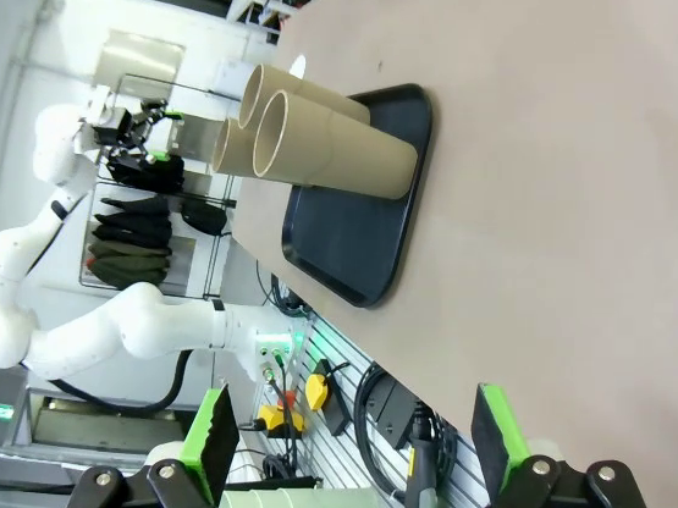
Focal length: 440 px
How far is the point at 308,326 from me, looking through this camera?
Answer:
96.5 cm
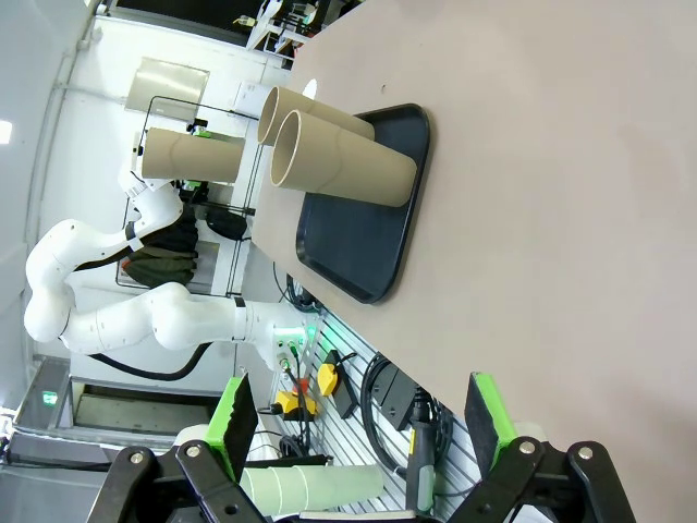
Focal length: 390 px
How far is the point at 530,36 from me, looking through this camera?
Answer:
31.8 cm
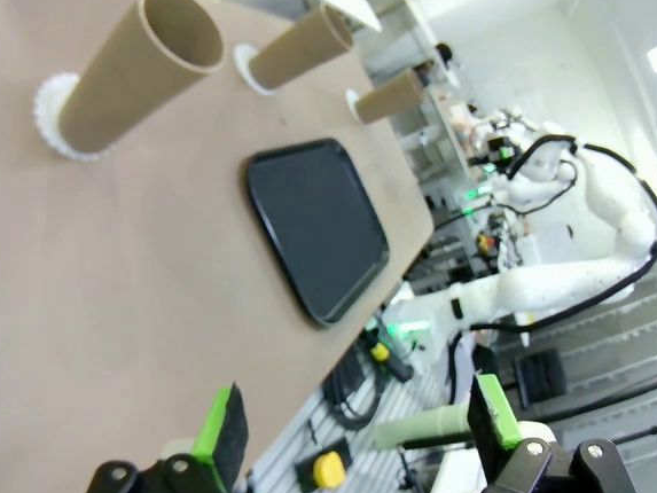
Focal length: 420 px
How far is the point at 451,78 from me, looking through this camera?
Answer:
293.3 cm
